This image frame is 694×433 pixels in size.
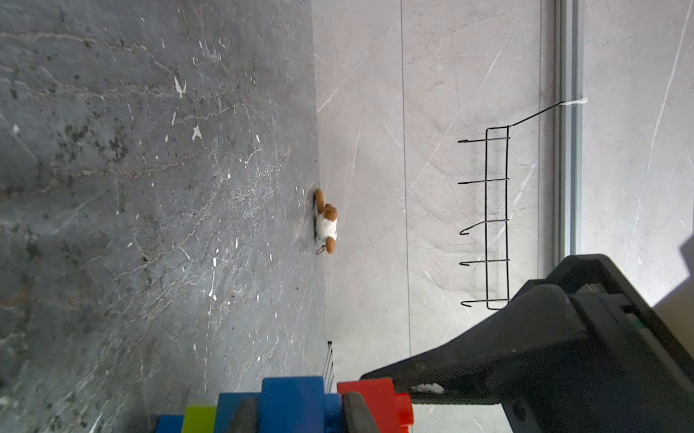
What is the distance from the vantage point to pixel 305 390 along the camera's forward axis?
9.1 cm

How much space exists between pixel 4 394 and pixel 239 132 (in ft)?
0.662

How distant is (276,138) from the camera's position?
35.2 cm

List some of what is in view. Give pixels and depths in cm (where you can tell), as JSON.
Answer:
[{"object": "brown plush", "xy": [327, 224], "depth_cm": 57.4}, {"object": "red brick", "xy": [374, 404]}]

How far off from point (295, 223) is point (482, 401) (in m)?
0.317

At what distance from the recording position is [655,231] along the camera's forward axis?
72.3cm

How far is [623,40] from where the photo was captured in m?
0.706

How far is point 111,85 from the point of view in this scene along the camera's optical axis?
11.3cm

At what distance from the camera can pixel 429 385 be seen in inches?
5.01

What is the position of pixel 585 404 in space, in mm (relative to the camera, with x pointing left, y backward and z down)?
(-80, -122, 61)

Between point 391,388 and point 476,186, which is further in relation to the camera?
point 476,186

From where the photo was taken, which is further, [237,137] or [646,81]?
[646,81]

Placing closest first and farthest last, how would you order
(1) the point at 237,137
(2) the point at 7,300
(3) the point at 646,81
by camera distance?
(2) the point at 7,300 → (1) the point at 237,137 → (3) the point at 646,81

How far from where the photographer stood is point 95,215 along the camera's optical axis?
0.336 ft

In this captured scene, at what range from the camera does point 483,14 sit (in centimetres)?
71.0

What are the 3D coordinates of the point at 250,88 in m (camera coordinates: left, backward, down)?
(0.082, -0.271, -0.100)

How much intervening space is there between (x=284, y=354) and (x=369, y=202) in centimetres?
43.8

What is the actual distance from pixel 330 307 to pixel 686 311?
0.677 meters
